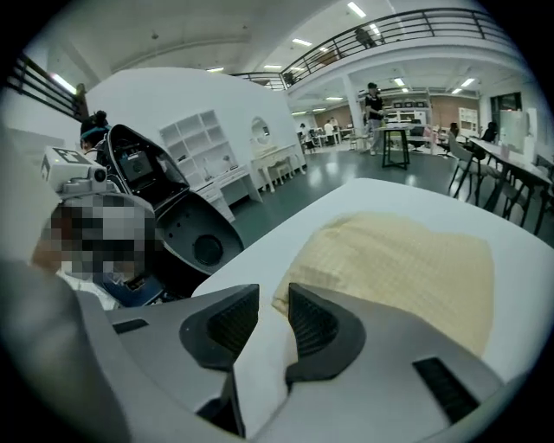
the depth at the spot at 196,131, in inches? 70.5 in.
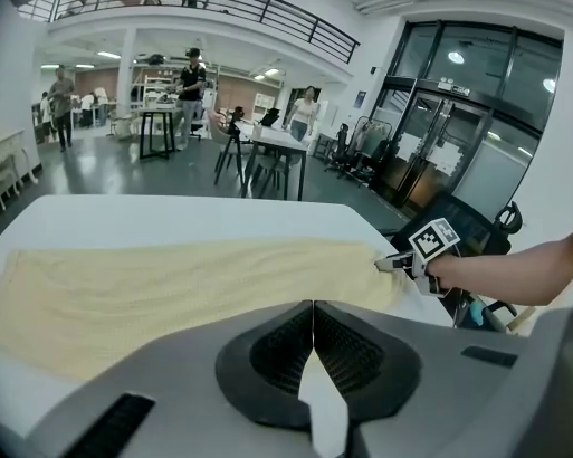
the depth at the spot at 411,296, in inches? 14.0 in.
